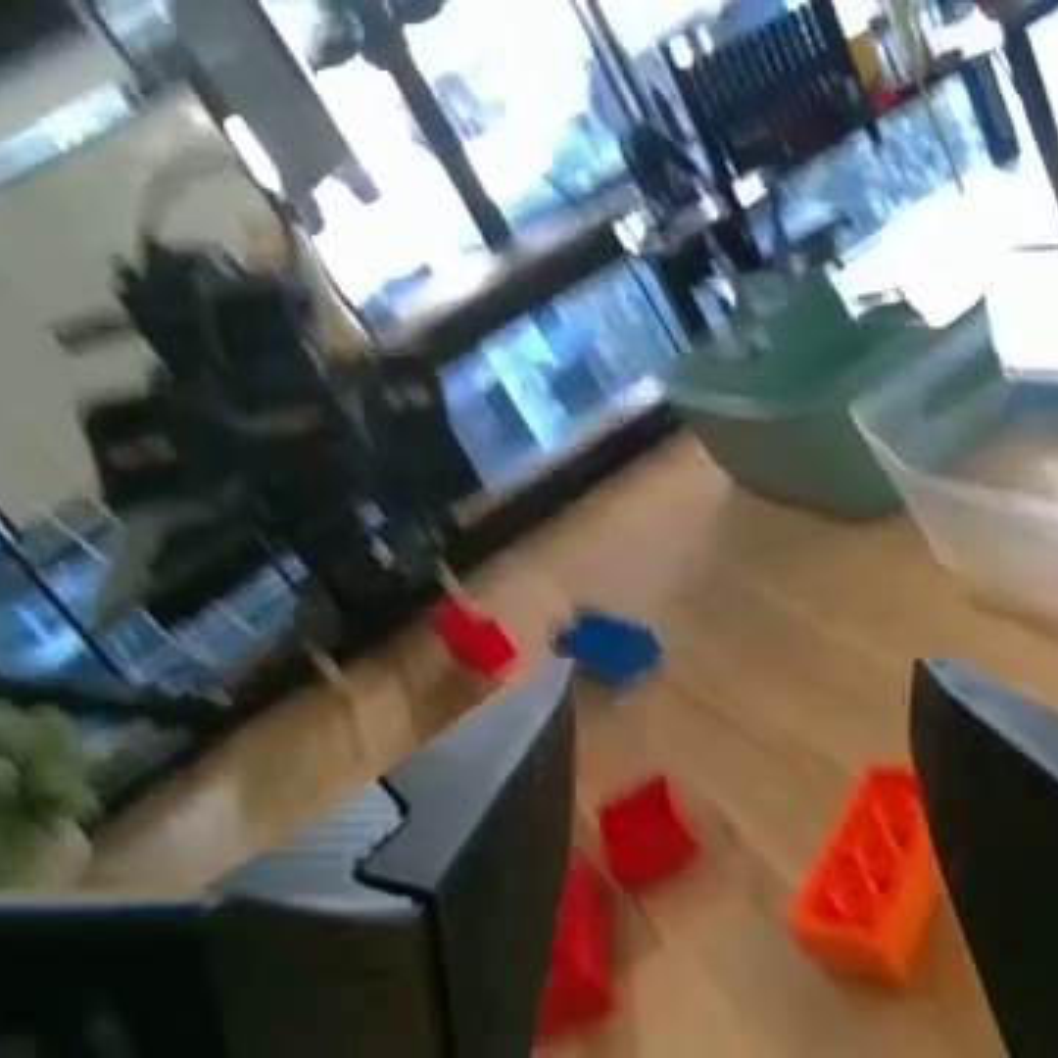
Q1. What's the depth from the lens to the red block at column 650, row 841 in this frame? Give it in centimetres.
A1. ~34.7 centimetres

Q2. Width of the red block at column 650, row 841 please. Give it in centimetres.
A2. ~3.3 centimetres

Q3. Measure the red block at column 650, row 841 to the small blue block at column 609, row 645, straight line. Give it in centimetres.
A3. ~15.4 centimetres

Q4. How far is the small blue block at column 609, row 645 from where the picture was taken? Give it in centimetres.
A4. ~48.9 centimetres

